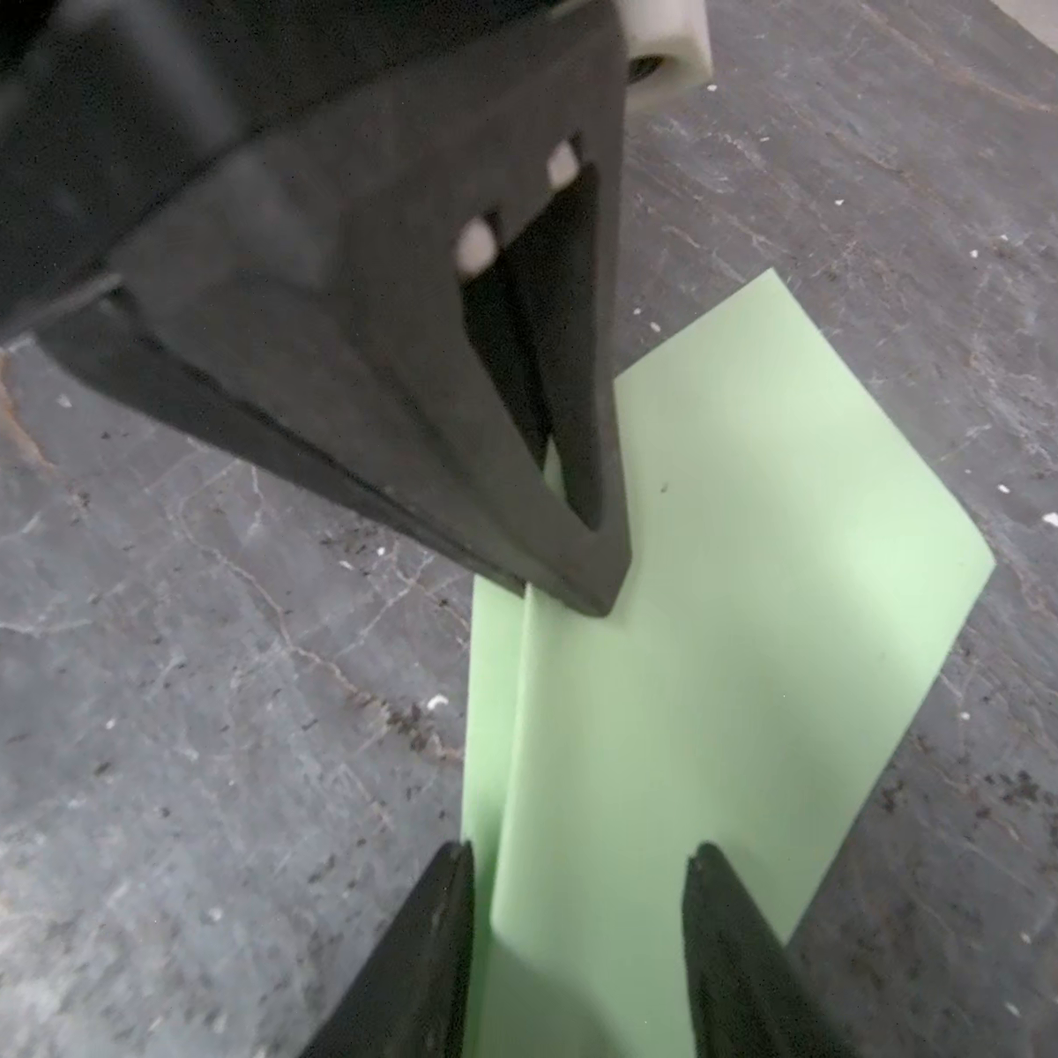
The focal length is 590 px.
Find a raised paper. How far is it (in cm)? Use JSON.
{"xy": [733, 659], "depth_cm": 13.3}
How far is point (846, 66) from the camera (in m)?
0.287
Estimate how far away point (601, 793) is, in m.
0.114
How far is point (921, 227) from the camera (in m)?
0.235
